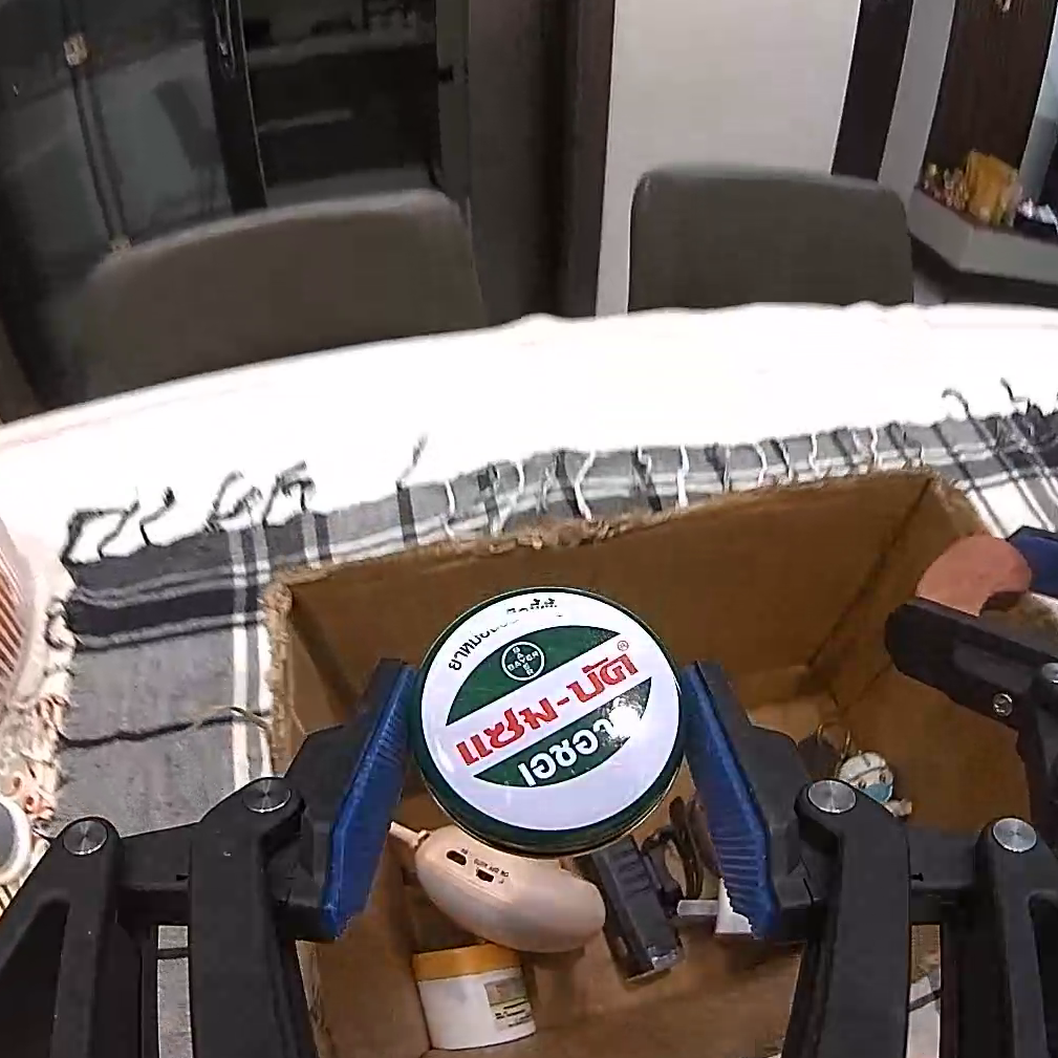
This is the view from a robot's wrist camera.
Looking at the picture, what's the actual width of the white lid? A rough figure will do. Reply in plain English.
Side to side, the width of the white lid is about 2 in.
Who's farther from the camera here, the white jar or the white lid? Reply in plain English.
Ranking the white jar and the white lid by depth, the farther comes out as the white jar.
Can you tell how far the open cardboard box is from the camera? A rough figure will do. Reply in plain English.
The open cardboard box lies at roughly 9 in from the camera.
